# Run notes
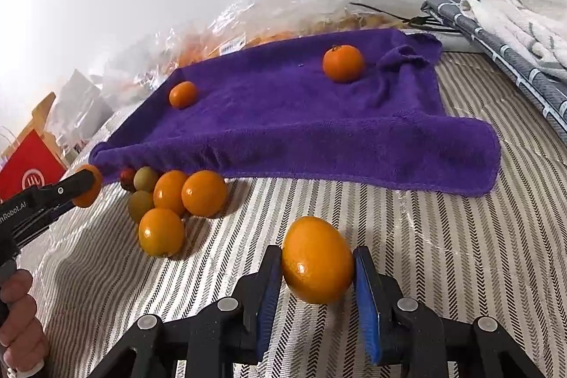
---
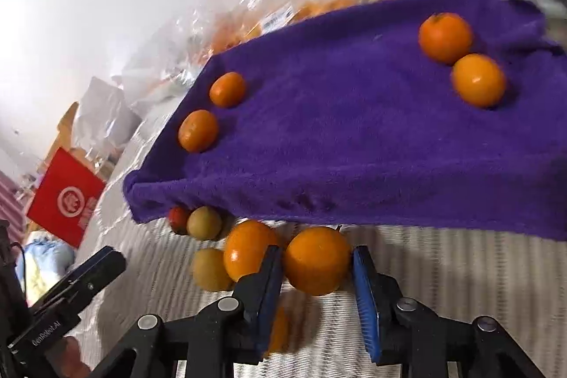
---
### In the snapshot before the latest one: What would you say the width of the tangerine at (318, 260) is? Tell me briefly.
It measures about 3.0 centimetres.

